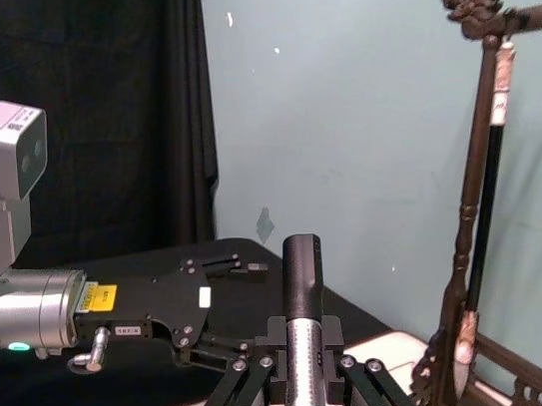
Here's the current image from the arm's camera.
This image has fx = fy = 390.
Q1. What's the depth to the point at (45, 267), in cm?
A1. 84.0 centimeters

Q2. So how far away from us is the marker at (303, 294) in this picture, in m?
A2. 0.163 meters

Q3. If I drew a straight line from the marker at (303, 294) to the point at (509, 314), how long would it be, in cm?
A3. 31.9 centimeters

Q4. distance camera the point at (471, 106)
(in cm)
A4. 39.1 centimeters

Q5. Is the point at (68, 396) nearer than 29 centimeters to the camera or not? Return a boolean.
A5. false

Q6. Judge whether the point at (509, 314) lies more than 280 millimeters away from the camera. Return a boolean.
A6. true

